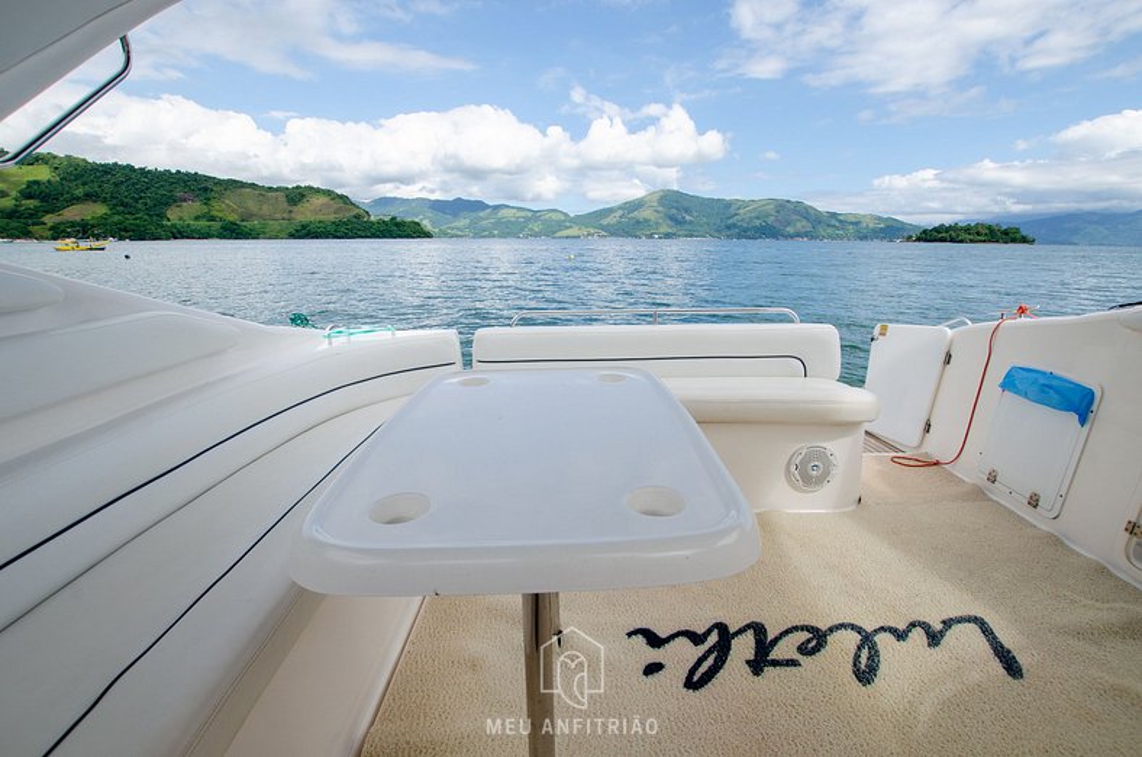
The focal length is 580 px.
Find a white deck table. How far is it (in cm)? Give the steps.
Location: (531, 499)
Edge pixels: (305, 525), (735, 486)
Size in the image = sqrt((735 - 305)^2 + (525 - 486)^2) = 432 px
True size ≈ 58.3 cm
Distance = focal length * true size / size in the image = 580 * 58.3 / 432 = 78.3 cm
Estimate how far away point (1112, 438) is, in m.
1.578
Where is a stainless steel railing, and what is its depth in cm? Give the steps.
Location: (654, 313)
Edge pixels: (512, 319), (796, 313)
Size in the image = sqrt((796 - 512)^2 + (319 - 313)^2) = 284 px
True size ≈ 104.2 cm
Distance = focal length * true size / size in the image = 580 * 104.2 / 284 = 212.8 cm
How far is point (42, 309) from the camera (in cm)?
116.7
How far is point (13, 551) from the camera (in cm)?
86.7
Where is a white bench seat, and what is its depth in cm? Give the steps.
Location: (728, 393)
Edge pixels: (481, 329), (861, 440)
Size in the image = sqrt((861 - 481)^2 + (440 - 329)^2) = 396 px
True size ≈ 126.9 cm
Distance = focal length * true size / size in the image = 580 * 126.9 / 396 = 185.9 cm
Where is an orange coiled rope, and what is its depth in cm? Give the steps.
Location: (974, 403)
Edge pixels: (923, 467), (1025, 305)
Size in the image = sqrt((1025 - 923)^2 + (467 - 305)^2) = 191 px
True size ≈ 73.1 cm
Distance = focal length * true size / size in the image = 580 * 73.1 / 191 = 222.0 cm
